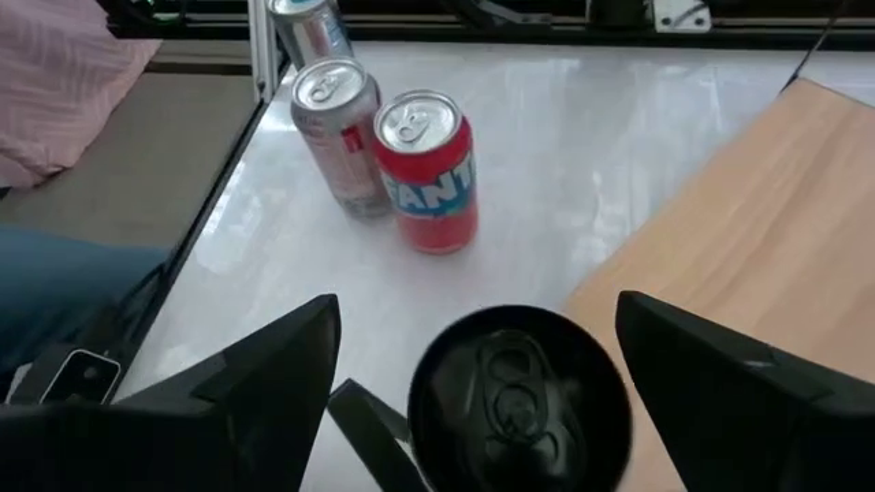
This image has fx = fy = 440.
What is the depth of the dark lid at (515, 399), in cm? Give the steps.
Physical span ≈ 5.4 cm
Opposite edges: (409, 399), (626, 399)
Span in pixels = 626 - 409 = 217 px
Depth = focal length * physical span / span in pixels = 440 * 5.4 / 217 = 10.9 cm
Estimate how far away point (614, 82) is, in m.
0.435
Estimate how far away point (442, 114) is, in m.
0.269
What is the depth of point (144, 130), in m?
1.678
